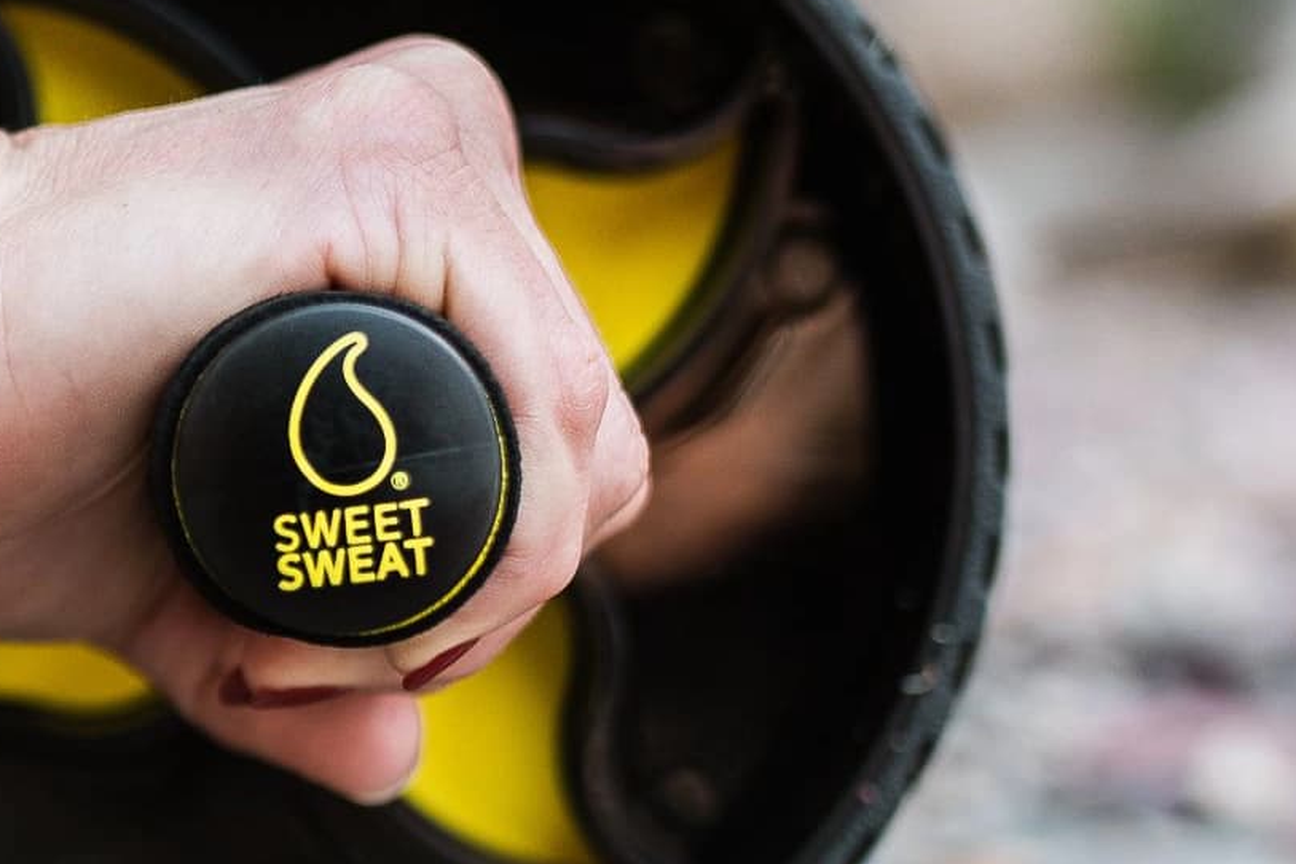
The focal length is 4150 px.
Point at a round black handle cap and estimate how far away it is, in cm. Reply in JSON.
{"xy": [337, 471], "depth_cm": 49.3}
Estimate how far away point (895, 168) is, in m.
0.551
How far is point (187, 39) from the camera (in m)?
0.579
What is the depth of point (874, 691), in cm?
56.2
